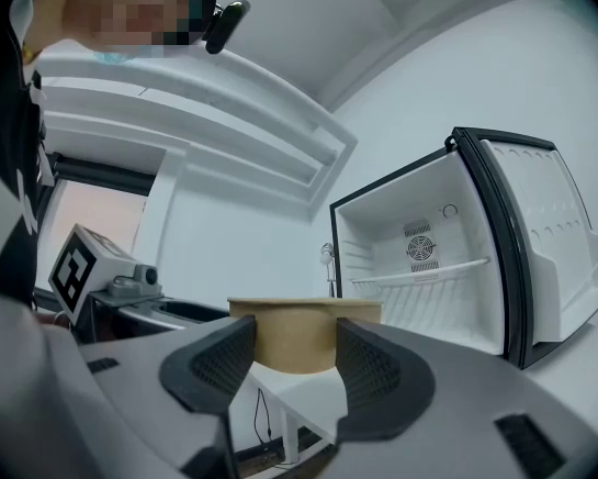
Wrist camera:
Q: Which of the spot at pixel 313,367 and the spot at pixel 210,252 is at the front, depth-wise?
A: The spot at pixel 313,367.
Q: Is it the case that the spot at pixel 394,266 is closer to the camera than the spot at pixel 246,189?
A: Yes.
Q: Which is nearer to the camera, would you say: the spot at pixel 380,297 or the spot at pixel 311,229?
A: The spot at pixel 380,297.
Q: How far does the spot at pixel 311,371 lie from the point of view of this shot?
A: 8.8 cm.
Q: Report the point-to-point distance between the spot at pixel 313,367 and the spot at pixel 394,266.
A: 56.5 cm.
